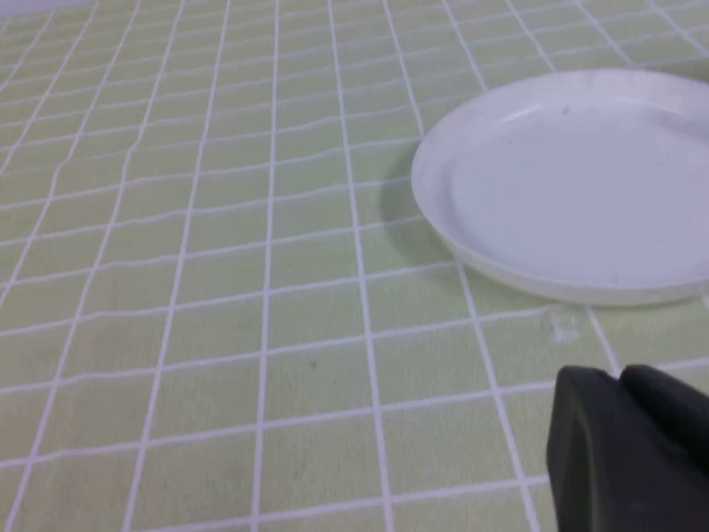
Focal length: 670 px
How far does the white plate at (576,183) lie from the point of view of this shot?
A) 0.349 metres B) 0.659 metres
A
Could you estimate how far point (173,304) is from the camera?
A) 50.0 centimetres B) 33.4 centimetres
B
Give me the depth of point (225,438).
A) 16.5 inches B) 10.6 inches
B
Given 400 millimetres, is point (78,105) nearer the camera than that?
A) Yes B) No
B
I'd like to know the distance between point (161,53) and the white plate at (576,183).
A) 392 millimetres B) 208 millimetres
A
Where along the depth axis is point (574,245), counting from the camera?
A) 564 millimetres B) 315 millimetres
B
